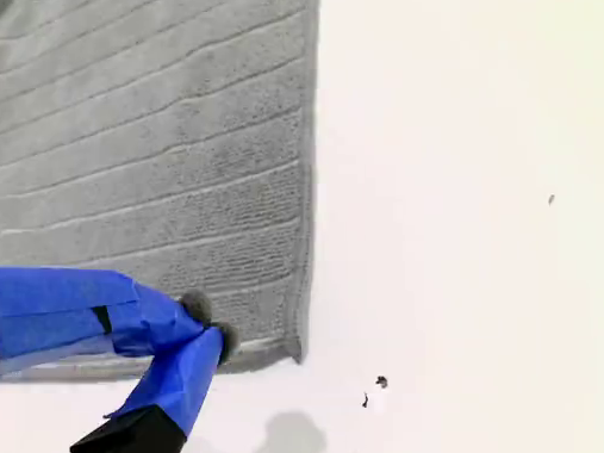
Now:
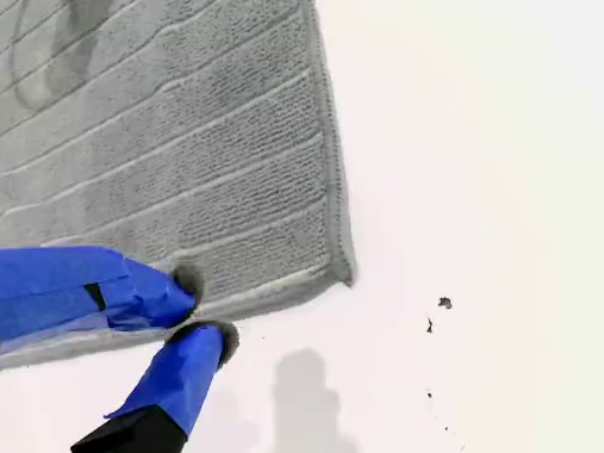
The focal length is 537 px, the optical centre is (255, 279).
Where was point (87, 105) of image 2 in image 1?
[100, 151]
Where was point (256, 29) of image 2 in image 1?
[261, 117]
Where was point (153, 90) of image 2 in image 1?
[161, 149]
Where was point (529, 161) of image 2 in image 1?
[471, 278]
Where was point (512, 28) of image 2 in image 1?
[475, 161]
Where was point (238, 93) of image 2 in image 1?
[235, 168]
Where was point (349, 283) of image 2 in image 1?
[298, 359]
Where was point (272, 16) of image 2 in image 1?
[276, 109]
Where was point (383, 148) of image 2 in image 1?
[349, 241]
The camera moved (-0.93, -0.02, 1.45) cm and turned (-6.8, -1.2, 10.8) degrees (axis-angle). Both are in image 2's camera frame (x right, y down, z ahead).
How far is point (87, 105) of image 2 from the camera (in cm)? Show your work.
In image 1: (100, 151)
Lens distortion: small
Without the rotation = (100, 151) rotated by (6.8, 1.2, -10.8) degrees = (79, 114)
Disparity in y = 114 - 105 = 9 px, too small to triangulate
Depth: about 27.8 cm
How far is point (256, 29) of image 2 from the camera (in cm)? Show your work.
In image 1: (261, 117)
Lens distortion: small
Without the rotation = (261, 117) rotated by (6.8, 1.2, -10.8) degrees = (235, 46)
Disparity in x = 235 - 256 = -21 px
Pixels from centre = 235 - 255 = -20 px
Depth = (focal length * move right - pixels from centre * move ahead) / disparity = (537 * (-0.93) - (-20) * 1.45) / (-21) = (-499.41 - (-29)) / (-21) = -470.41 / (-21) = 22.4 cm
